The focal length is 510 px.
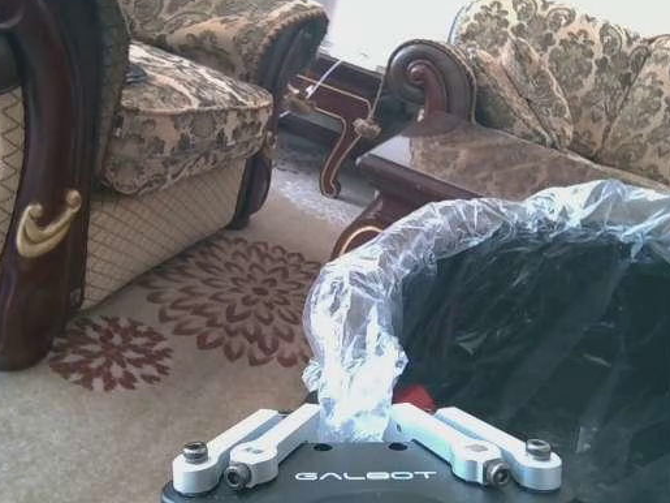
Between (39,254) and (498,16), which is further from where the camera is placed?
(498,16)

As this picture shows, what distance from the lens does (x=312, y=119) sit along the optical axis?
2681 millimetres

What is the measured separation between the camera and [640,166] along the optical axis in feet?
6.892

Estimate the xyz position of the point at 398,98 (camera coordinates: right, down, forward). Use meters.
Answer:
(0.219, -0.524, 1.798)

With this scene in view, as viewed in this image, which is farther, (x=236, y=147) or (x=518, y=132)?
(x=518, y=132)

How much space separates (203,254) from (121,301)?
31.6cm

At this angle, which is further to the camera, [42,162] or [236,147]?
[236,147]

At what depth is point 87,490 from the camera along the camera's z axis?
671mm

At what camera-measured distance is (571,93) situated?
210.4cm

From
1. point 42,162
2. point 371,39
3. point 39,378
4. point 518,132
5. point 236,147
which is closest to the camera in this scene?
point 42,162

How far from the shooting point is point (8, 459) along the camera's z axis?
2.212 ft

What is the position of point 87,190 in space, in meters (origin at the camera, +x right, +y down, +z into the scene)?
(-0.379, -0.093, 0.780)

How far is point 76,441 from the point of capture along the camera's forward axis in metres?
0.733

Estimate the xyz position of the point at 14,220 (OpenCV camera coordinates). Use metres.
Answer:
(-0.436, -0.042, 0.686)

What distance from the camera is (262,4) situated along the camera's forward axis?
1.260m

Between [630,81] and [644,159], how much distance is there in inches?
12.42

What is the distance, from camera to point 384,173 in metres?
0.671

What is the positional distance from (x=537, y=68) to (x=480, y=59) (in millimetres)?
189

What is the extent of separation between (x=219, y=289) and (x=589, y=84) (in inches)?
68.65

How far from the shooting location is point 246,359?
3.360 ft

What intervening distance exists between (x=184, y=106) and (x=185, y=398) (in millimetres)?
507

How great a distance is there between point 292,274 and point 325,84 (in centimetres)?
82.1

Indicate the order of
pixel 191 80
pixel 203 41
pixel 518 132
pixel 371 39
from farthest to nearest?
1. pixel 371 39
2. pixel 518 132
3. pixel 203 41
4. pixel 191 80
